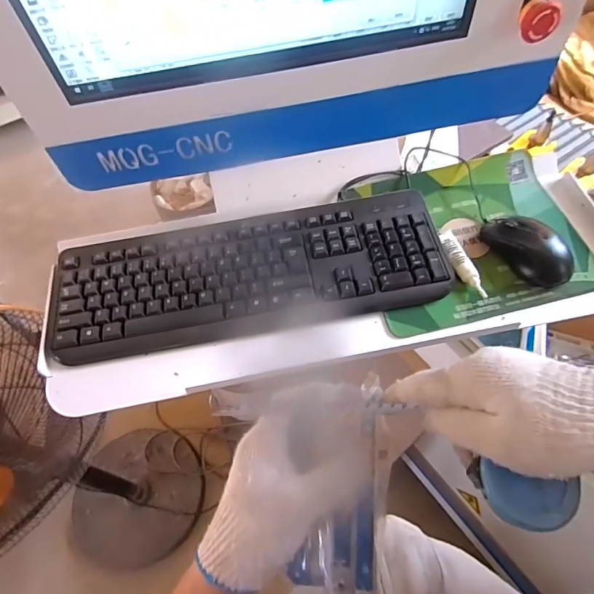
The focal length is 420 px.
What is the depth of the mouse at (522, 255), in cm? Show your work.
Edges: (498, 217), (564, 283)
Actual size ≈ 10.6 cm
Apparent size = √((564 − 498)² + (283 − 217)²) = 93 px
Distance = focal length × actual size ÷ apparent size = 420 × 10.6 ÷ 93 = 47.9 cm
